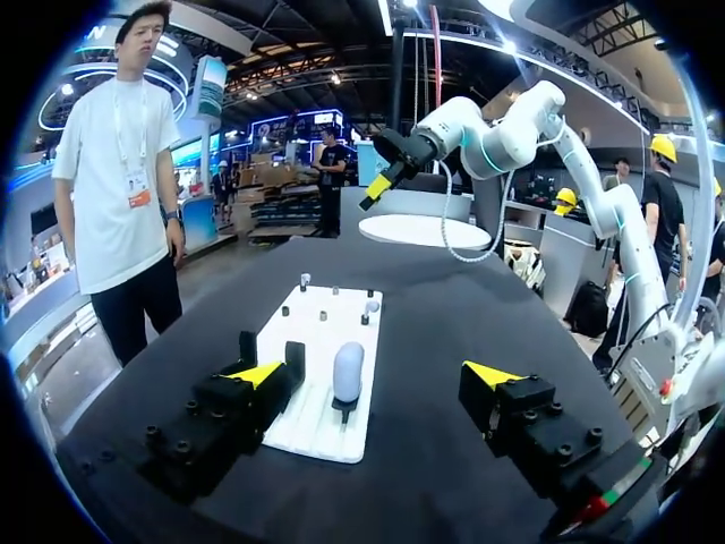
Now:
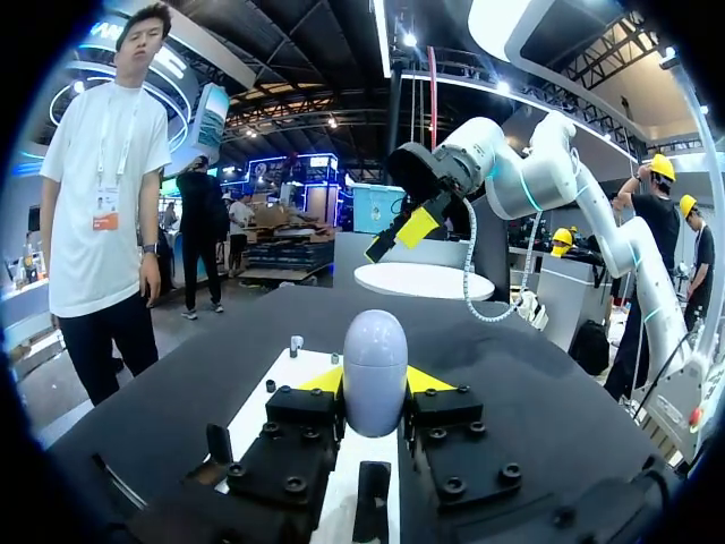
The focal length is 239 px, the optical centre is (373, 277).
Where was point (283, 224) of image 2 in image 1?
[290, 182]
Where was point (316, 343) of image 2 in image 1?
[321, 280]
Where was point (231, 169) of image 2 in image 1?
[234, 133]
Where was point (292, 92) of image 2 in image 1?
[292, 52]
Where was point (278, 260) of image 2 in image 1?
[286, 217]
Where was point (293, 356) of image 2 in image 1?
[303, 290]
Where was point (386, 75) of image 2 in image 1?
[388, 33]
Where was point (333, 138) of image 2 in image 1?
[337, 94]
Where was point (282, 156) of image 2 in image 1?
[285, 116]
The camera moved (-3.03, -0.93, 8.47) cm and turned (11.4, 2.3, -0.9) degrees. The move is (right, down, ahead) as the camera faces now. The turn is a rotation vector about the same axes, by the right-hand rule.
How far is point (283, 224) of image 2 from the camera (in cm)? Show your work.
Same point in image 1: (290, 182)
Lens distortion: too large to triangulate
Estimated depth ≈ 302.2 cm
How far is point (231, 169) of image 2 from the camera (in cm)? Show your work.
Same point in image 1: (234, 133)
Lens distortion: too large to triangulate
Estimated depth ≈ 527.6 cm
